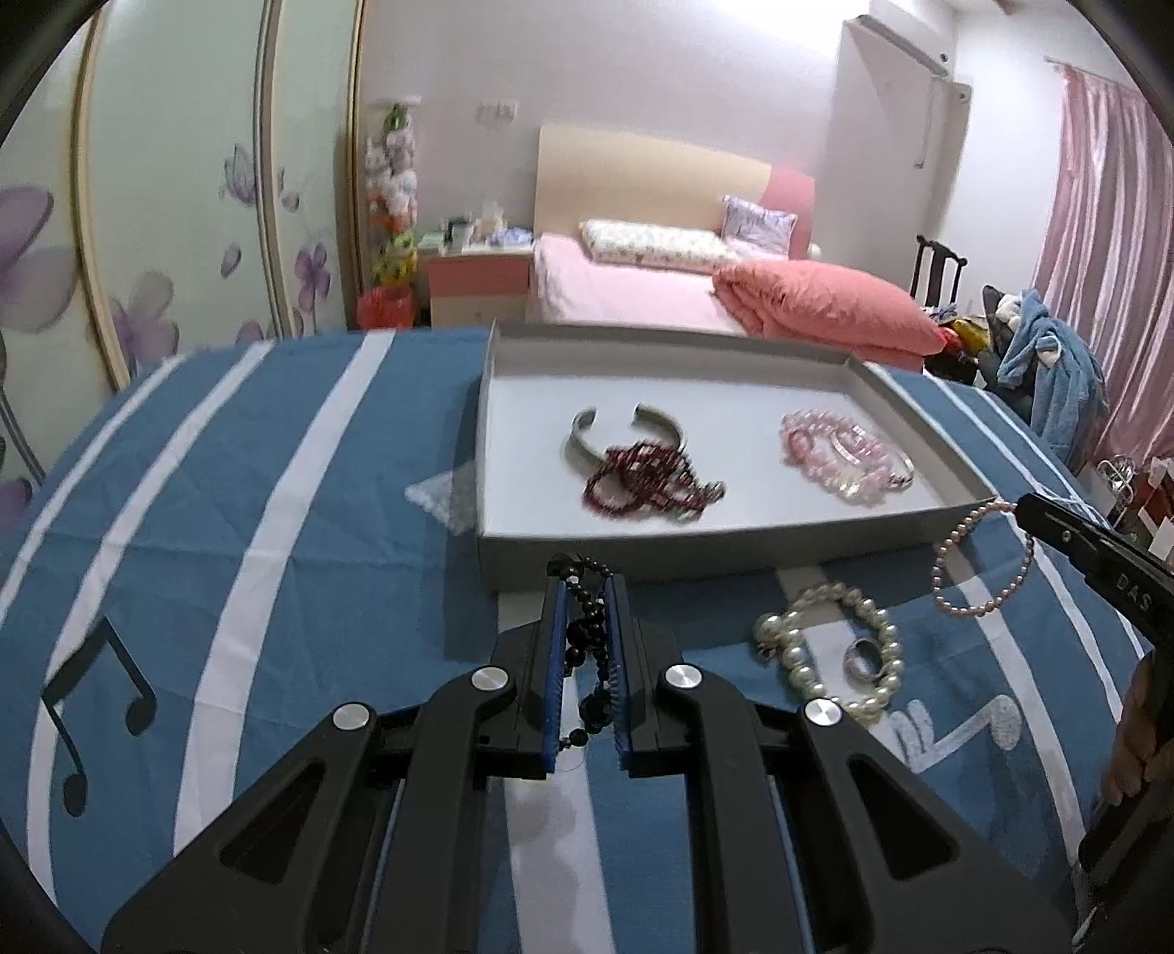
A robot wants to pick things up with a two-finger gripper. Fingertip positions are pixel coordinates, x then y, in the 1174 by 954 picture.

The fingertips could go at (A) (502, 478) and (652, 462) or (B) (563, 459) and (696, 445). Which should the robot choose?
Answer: B

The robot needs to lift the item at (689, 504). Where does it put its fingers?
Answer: [[638, 436], [645, 546]]

